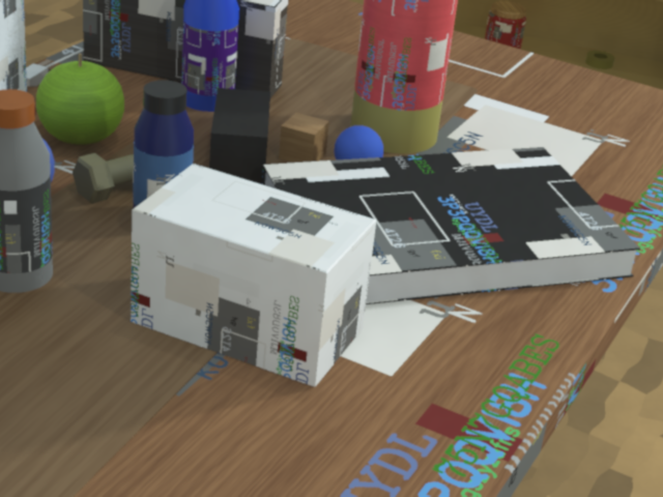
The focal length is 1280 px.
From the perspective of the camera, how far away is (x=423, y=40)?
1025 millimetres

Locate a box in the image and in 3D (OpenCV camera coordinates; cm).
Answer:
(251, 271), at (-4.8, 1.4, 77.0)

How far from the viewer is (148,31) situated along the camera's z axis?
114.1 centimetres

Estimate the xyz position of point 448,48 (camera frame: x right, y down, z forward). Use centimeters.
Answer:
(9.6, -16.5, 104.9)

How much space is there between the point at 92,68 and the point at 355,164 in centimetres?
22.1

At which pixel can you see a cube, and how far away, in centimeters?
(304,139), 103.0 centimeters

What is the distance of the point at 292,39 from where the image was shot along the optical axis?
126.9cm

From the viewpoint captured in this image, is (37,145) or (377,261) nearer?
(37,145)

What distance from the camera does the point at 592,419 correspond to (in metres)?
1.82

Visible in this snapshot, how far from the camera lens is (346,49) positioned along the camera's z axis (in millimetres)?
1263

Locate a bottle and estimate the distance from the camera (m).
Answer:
(161,139), 0.894 m

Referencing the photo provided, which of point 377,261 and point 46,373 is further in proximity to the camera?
point 377,261

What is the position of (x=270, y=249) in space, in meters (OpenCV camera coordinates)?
(-0.036, 0.000, 0.763)

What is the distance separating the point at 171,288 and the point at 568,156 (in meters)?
0.44

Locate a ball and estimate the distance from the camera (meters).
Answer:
(357, 144), 1.010 meters

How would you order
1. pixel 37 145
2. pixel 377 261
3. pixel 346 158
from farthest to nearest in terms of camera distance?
pixel 346 158 > pixel 377 261 > pixel 37 145

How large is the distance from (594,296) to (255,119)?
0.30m

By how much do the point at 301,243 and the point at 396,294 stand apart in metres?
0.13

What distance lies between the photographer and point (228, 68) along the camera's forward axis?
43.28 inches

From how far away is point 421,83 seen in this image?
1.05 metres

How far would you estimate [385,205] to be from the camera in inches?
37.26
